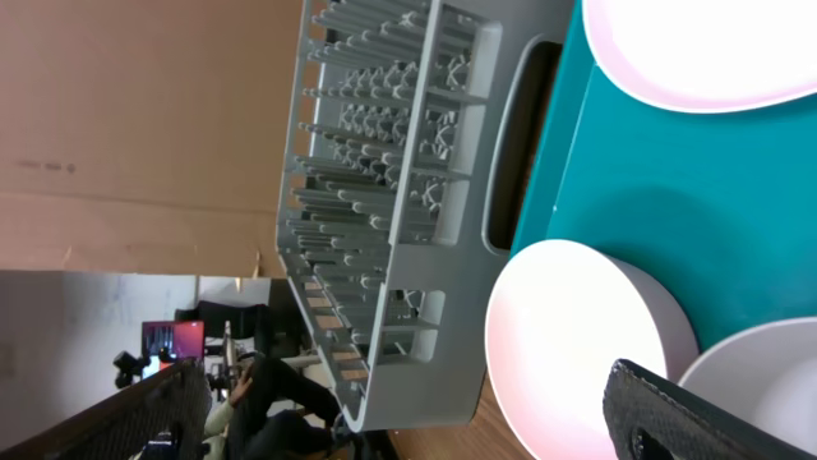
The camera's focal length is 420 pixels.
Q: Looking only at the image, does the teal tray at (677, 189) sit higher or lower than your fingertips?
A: Higher.
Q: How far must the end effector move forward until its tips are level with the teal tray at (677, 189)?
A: 5.2 inches.
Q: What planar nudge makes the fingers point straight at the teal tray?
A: Right 5.5 inches and up 0.0 inches.
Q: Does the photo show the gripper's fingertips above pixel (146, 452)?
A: Yes.
